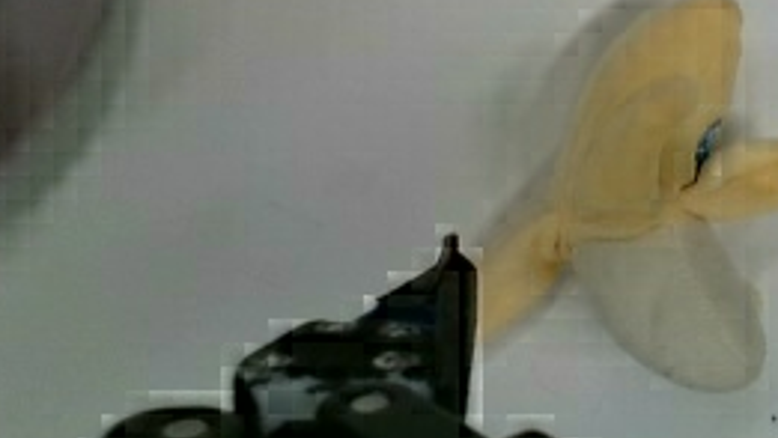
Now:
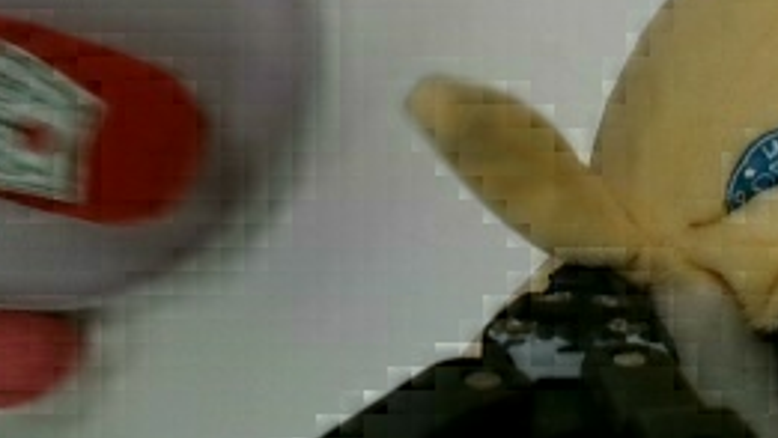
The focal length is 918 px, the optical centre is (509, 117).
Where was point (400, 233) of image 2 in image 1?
hidden
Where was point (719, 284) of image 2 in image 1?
moved
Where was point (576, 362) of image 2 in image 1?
on the gripper
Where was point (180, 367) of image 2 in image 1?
out of view
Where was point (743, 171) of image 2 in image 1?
moved
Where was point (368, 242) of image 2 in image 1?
hidden
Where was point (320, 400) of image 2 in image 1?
out of view
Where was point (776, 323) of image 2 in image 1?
moved
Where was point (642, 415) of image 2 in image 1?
on the gripper
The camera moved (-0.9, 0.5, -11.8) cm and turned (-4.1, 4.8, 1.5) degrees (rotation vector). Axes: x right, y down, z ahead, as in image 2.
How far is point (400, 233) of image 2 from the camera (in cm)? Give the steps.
Same point in image 1: hidden, so can't triangulate
Estimated depth ≈ 38.0 cm
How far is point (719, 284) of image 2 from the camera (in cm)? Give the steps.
Same point in image 1: it moved, so can't triangulate
Estimated depth ≈ 14.9 cm
